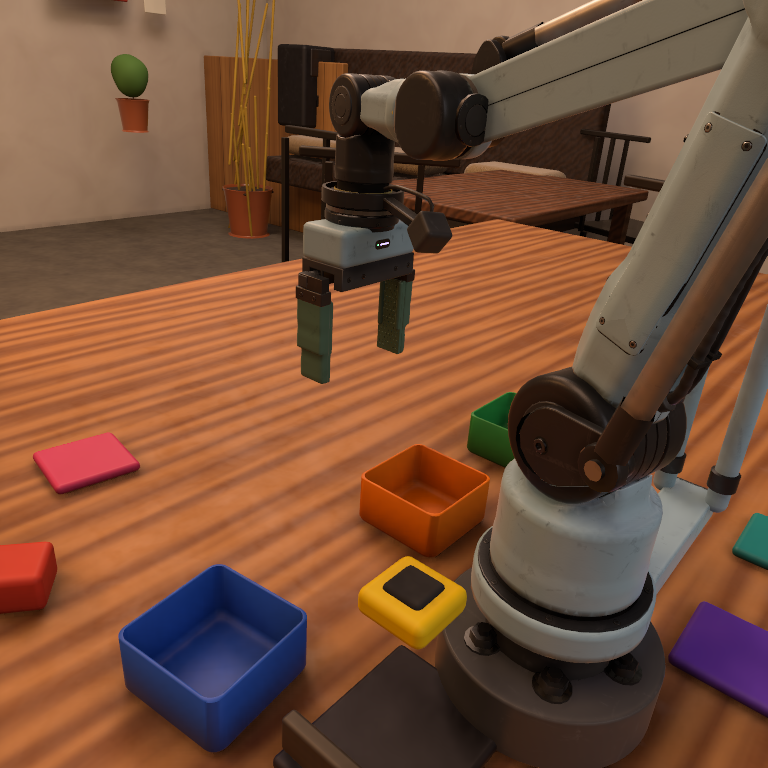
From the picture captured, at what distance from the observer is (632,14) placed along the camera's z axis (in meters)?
0.34

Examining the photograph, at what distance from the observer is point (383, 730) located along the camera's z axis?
1.424 feet

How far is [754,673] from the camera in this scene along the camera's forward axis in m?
0.50

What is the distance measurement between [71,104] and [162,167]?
85.4cm

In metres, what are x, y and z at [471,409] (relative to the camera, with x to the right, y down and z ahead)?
(0.118, 0.034, 0.891)

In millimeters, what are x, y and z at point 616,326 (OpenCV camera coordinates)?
(120, -30, 342)

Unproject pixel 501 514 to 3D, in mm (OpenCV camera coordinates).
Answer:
(76, 84, 427)

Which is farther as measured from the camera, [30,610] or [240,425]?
[240,425]

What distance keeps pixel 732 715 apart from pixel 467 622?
201 millimetres

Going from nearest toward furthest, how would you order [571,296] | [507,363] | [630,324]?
[630,324]
[507,363]
[571,296]

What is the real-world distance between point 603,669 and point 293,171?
466.0cm

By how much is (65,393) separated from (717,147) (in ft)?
2.65

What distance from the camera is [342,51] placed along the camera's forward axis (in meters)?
4.80

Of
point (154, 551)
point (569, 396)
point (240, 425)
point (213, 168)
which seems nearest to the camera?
point (569, 396)

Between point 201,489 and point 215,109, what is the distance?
18.398 ft

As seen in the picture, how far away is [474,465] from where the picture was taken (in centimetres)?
76.1

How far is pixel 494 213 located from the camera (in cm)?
248.9

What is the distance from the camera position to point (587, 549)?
0.39 metres

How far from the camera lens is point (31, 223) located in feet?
16.00

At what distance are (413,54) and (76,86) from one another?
2468 mm

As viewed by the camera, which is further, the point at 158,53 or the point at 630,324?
the point at 158,53

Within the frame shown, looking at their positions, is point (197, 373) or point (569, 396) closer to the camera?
point (569, 396)

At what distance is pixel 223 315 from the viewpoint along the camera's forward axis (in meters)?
1.17
